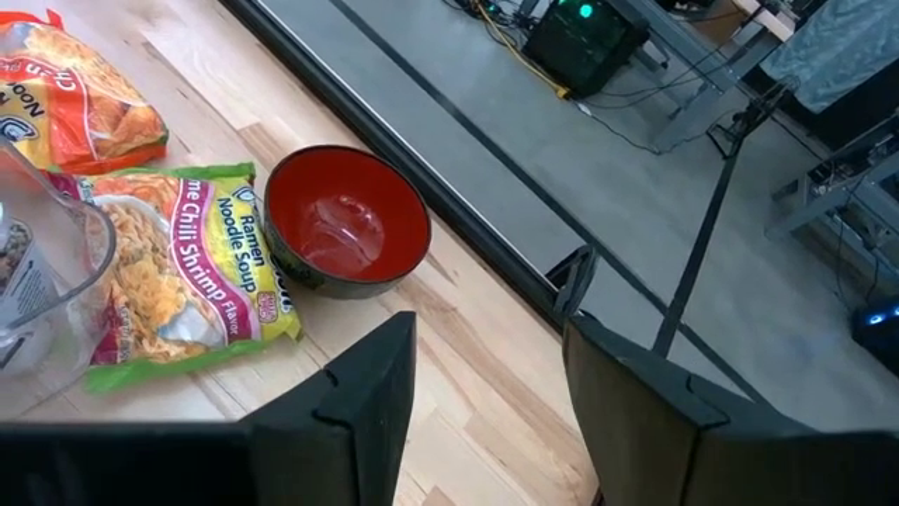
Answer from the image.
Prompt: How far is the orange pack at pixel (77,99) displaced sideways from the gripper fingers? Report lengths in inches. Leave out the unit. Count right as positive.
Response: -9.9

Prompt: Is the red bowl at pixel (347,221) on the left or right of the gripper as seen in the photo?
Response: left

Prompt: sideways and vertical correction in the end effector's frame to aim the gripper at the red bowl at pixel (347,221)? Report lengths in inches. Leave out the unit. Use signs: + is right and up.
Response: -3.4, -1.6

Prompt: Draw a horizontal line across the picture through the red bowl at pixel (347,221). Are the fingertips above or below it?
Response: below

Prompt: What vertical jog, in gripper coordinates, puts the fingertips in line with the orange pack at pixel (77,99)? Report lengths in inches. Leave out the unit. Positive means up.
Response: 1.9

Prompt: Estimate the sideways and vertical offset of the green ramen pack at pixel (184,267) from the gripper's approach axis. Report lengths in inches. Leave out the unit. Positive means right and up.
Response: -6.6, -1.8

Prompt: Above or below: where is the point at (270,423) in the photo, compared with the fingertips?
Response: below

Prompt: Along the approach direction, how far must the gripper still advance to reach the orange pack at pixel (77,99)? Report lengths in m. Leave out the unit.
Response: 0.214

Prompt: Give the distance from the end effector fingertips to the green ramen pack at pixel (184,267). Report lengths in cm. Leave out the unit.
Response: 23.1

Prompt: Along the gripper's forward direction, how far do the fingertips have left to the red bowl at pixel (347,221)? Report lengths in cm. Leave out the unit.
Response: 22.9

